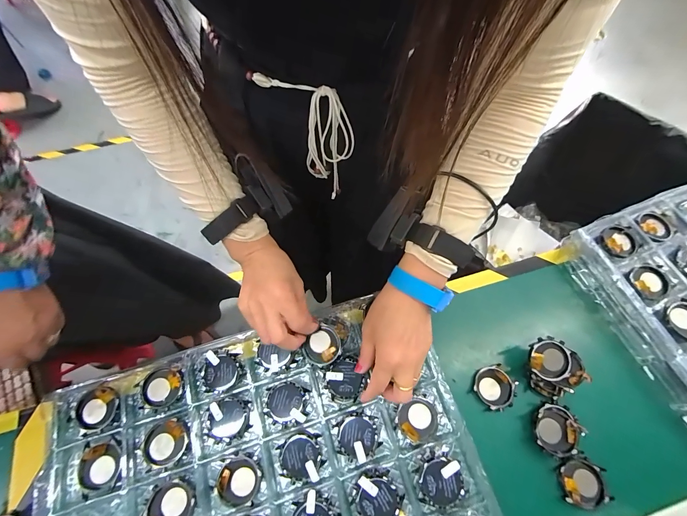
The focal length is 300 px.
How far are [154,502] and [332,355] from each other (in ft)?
0.77

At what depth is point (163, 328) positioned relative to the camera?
76.7 centimetres

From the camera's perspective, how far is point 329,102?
1.010 ft

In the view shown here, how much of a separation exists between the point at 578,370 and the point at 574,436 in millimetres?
71

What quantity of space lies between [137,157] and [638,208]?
1871mm

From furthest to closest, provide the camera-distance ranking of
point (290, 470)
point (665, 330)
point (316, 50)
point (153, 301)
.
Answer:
point (153, 301) > point (665, 330) > point (290, 470) > point (316, 50)

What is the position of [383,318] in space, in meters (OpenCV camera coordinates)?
(0.040, 0.060, 0.300)

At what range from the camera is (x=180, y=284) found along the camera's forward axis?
74.9cm

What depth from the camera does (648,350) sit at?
1.215ft

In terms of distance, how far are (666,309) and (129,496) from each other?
647mm

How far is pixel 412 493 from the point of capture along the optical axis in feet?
1.04

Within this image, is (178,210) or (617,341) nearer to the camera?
(617,341)

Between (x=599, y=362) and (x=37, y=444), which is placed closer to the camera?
(x=37, y=444)

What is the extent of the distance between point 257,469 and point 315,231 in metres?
0.47

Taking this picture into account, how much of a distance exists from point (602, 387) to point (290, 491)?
1.336 feet

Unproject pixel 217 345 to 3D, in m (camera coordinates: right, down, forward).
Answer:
(-0.158, 0.110, 0.377)

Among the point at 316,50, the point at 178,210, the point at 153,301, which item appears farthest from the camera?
the point at 178,210

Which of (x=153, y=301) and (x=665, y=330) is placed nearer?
(x=665, y=330)

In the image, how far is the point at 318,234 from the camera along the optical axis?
0.70m

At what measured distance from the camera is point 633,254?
0.40 meters

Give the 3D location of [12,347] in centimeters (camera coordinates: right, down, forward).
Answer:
(-36.1, 9.7, 32.4)

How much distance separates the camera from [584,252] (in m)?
0.42

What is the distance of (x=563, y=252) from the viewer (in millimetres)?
433
